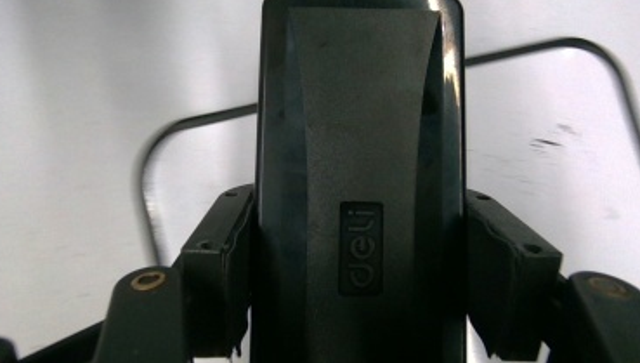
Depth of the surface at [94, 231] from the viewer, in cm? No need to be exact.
Around 11 cm.
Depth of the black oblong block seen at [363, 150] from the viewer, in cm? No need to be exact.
Around 8 cm.
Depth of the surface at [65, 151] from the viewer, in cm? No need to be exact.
Around 11 cm.
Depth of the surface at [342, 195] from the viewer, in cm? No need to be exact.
Around 8 cm.
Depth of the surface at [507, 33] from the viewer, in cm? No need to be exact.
Around 13 cm.
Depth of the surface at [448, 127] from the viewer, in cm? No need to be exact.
Around 8 cm.
